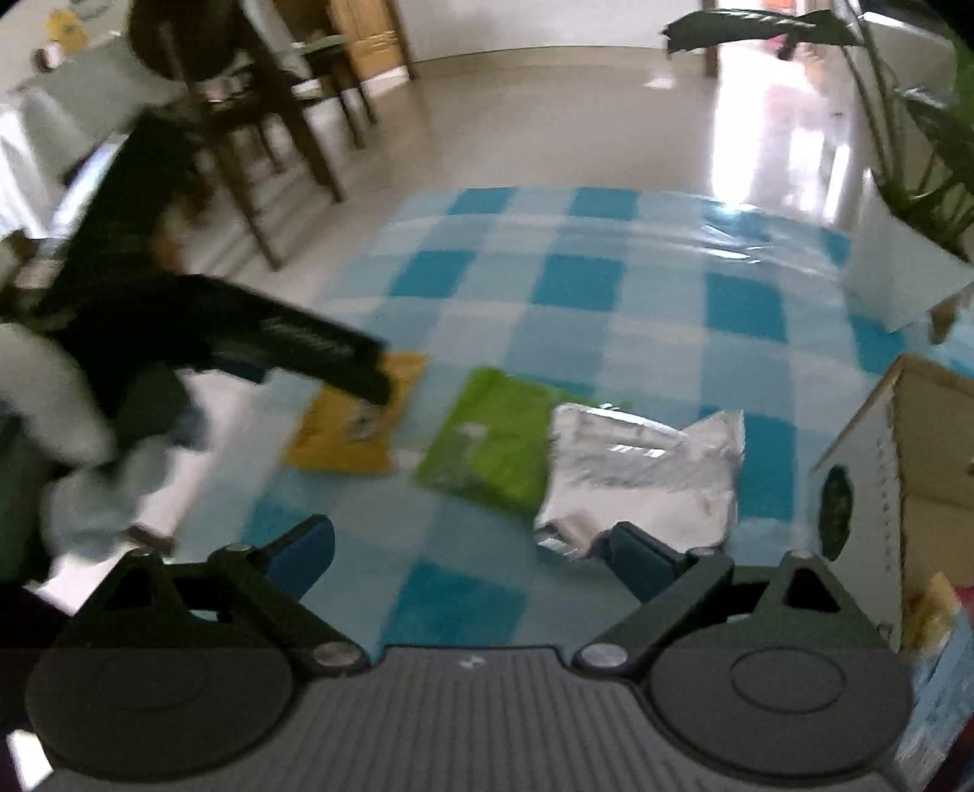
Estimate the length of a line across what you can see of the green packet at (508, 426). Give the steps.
True span ≈ 6.8 cm
Edges: (472, 500), (531, 381)
Span in pixels = √((531 − 472)² + (500 − 381)²) = 133 px
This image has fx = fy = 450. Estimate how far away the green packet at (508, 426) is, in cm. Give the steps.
Distance = focal length × true span / span in pixels = 450 × 6.8 / 133 = 23.0 cm
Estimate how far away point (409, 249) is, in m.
0.358
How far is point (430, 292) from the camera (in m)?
0.314
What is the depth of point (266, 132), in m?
1.404
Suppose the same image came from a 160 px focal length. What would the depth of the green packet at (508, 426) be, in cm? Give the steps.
Distance = focal length × true span / span in pixels = 160 × 6.8 / 133 = 8.2 cm
